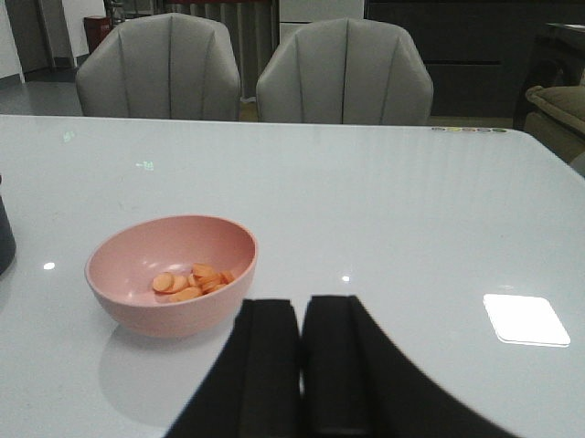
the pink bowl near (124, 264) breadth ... 125 mm.
